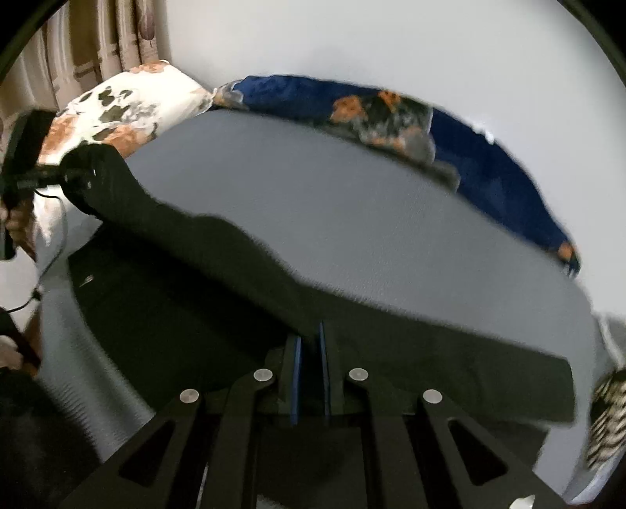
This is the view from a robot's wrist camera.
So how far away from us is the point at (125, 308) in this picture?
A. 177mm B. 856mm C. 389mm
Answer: A. 177mm
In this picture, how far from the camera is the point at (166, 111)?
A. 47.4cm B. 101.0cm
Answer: A. 47.4cm
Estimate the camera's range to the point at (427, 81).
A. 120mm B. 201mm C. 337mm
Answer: C. 337mm
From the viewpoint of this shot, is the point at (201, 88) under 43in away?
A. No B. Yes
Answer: B. Yes
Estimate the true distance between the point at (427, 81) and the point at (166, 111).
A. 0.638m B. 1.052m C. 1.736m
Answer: A. 0.638m
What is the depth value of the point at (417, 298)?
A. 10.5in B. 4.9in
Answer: A. 10.5in
